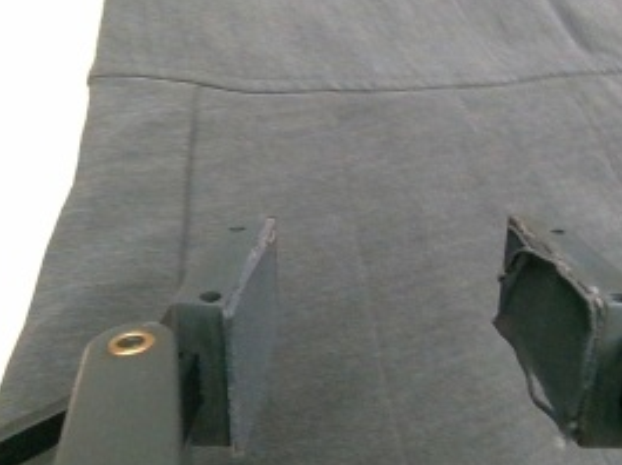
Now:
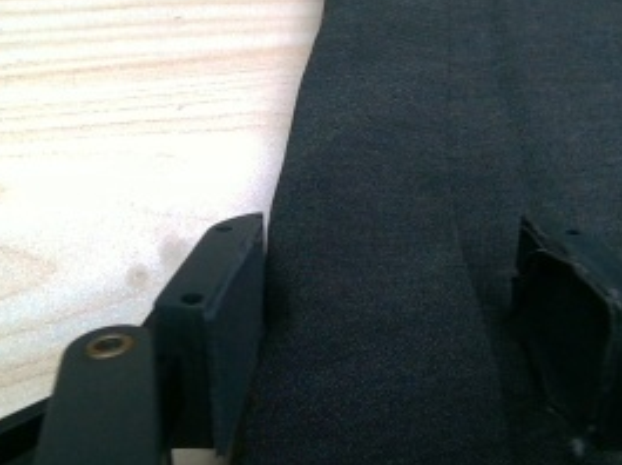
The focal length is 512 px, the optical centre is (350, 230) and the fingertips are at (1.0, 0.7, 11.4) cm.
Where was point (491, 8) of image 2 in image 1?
[234, 154]
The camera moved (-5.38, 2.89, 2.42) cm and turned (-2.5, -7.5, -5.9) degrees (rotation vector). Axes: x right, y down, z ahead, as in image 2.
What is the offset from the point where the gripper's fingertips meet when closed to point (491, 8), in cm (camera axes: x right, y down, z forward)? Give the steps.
In image 1: (234, 154)
Lens distortion: small
Corrected for the turn = (234, 154) rotated by (2.5, 7.5, 5.9) degrees = (311, 125)
Shift in x = 311 − 491 = -180 px
Pixels from centre = 311 − 350 = -39 px
Depth = (focal length × move right − pixels from centre × move ahead) ÷ shift = (512 × (-5.38) − (-39) × 2.42) ÷ (-180) = (-2754.56 − (-94.38)) ÷ (-180) = -2660.18 ÷ (-180) = 14.8 cm
Right of the camera = (x − centre x) × depth ÷ focal length = (491 − 350) × 14.8 ÷ 512 = 4.1 cm
Down from the camera = (y − centre y) × depth ÷ focal length = (8 − 230) × 14.8 ÷ 512 = -6.4 cm
From the fingertips = (right, down, depth) − fingertips = (4.1, -6.4, 14.8) − (1.0, 0.7, 11.4) = (3.1, -7.1, 3.4) cm
Would the fingertips close on that exact spot? no
